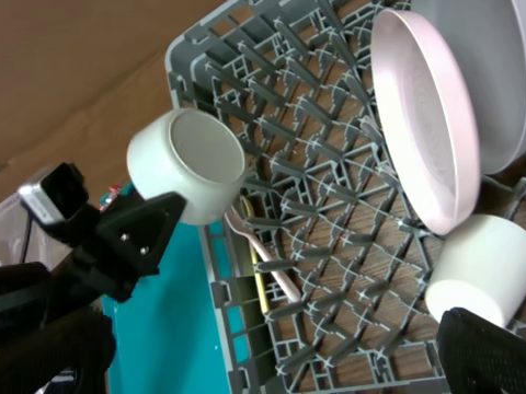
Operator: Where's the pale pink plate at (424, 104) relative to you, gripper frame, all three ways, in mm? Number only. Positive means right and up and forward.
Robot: 141, 11, 266
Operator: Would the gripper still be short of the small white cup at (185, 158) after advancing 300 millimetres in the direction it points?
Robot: No
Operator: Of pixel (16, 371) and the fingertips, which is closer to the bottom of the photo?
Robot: Pixel (16, 371)
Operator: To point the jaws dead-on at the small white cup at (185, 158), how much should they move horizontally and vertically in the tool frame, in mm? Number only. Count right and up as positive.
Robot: -78, -30
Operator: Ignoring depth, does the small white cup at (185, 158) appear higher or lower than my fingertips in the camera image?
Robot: Higher
